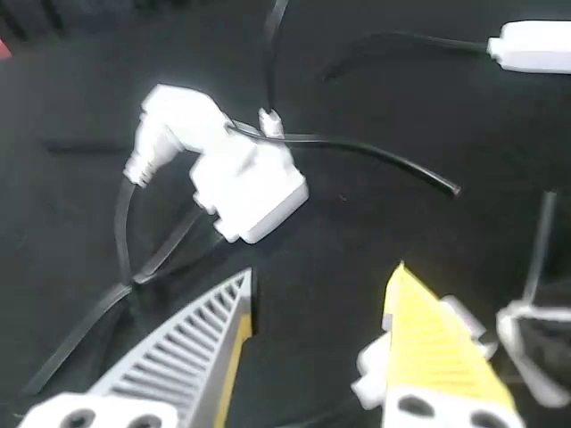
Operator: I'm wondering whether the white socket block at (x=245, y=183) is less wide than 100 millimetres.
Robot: yes
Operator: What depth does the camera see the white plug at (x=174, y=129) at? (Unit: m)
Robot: 0.244 metres or so.
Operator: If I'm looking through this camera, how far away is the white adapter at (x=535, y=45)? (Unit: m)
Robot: 0.270 metres.
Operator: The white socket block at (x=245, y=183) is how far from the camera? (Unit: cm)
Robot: I'd estimate 23.7 centimetres.
